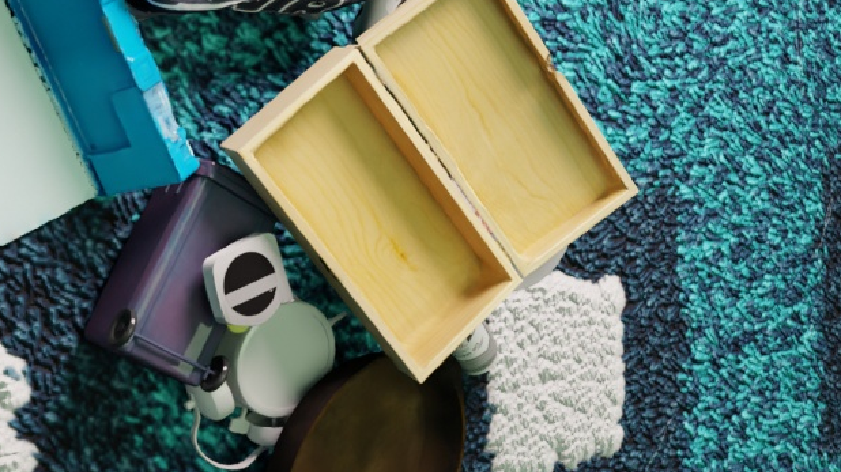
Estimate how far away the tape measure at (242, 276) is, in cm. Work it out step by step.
Edges: (234, 241), (259, 325)
Actual size ~ 6.6 cm
Apparent size = sqrt((259 - 234)**2 + (325 - 241)**2) = 88 px
Focal length ~ 1250 px
Distance = focal length * actual size / apparent size = 1250 * 6.6 / 88 = 93.8 cm
